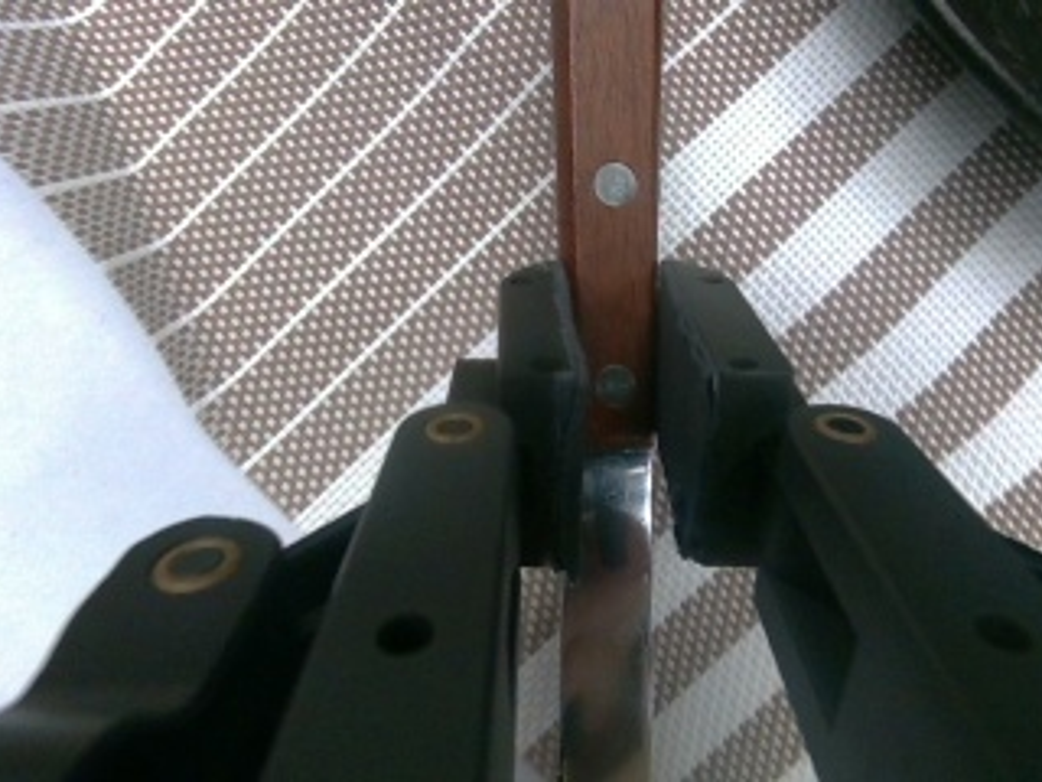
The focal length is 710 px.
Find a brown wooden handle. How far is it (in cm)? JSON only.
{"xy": [613, 337], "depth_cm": 9.8}
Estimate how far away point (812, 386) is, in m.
0.12
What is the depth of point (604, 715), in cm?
10.0
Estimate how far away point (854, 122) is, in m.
0.12
